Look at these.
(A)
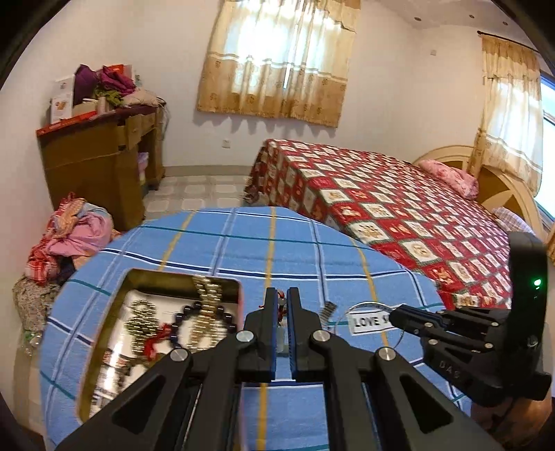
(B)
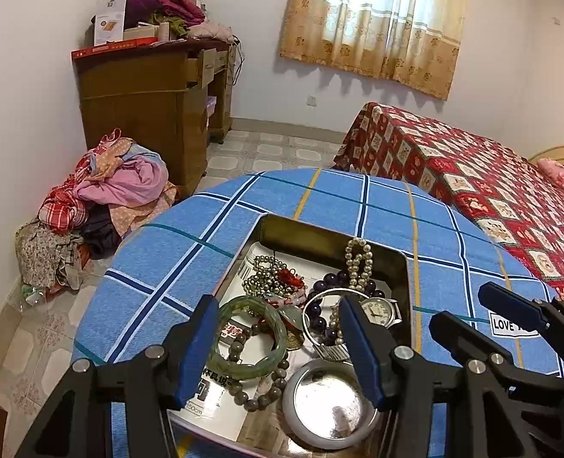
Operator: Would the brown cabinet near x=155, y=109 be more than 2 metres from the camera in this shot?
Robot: no
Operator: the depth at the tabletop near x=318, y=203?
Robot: roughly 0.34 metres
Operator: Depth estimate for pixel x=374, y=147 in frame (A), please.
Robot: roughly 2.37 metres
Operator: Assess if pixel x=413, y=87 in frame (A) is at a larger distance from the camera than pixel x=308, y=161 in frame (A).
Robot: yes
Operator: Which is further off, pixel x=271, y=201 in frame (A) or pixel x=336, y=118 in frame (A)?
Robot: pixel x=336, y=118 in frame (A)
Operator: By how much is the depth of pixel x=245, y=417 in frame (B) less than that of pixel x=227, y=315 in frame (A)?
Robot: 0.09 metres
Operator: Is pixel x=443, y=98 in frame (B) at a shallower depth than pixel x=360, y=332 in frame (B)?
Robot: no
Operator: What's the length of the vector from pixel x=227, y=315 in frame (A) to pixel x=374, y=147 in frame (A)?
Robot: roughly 2.80 metres
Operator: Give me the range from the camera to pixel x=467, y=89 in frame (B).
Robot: roughly 1.71 metres
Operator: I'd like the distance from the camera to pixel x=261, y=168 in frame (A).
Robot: roughly 1.39 metres
